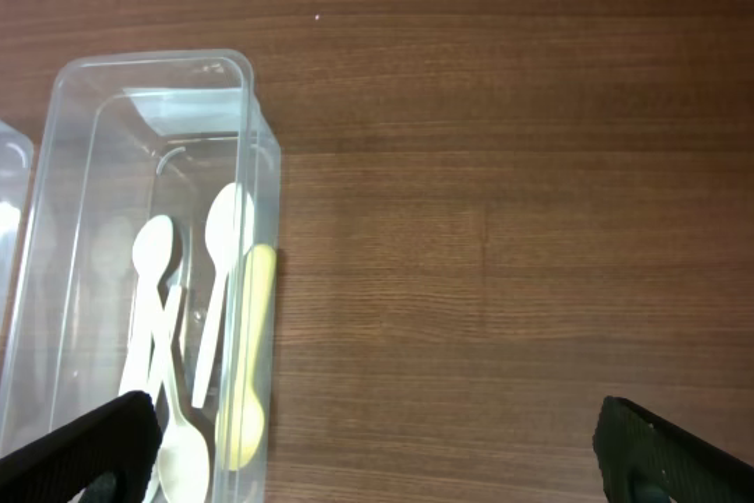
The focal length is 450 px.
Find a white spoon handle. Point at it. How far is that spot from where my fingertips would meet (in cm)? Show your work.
Where the fingertips would meet: at (374, 417), depth ≈ 9.5 cm
White spoon handle: at (207, 340), depth ≈ 34.1 cm
Ahead = object depth - fingertip depth = 34.1 - 9.5 = 24.6 cm
Right of the fingertips ≈ -12.7 cm
Down from the fingertips ≈ 3.3 cm
Straight-line distance = sqrt(ahead^2 + right^2 + down^2) = sqrt(24.6^2 + (-12.7)^2 + 3.3^2) = 27.9 cm
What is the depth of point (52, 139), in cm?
28.8
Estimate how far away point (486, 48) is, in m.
0.378
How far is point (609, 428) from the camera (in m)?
0.090
